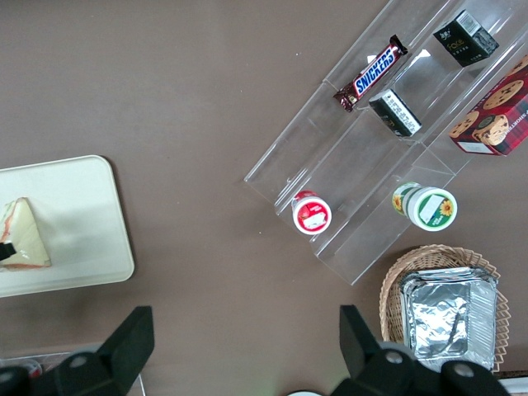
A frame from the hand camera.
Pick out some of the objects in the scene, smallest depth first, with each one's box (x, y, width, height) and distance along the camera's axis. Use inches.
small black box: [370, 89, 52, 48]; 17.0 in
chocolate candy bar: [333, 35, 75, 76]; 19.8 in
clear plastic tray: [245, 0, 283, 284]; 23.9 in
wicker basket: [380, 245, 131, 127]; 24.6 in
white tray: [0, 155, 134, 142]; 24.9 in

